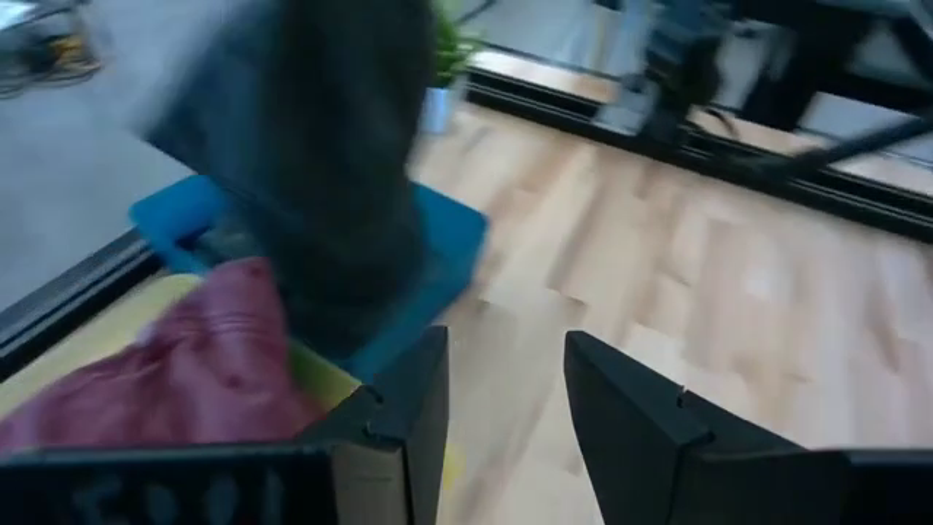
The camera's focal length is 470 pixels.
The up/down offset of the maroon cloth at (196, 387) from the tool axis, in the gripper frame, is 3.6 inches down.
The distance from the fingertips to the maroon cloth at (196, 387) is 8.5 inches.
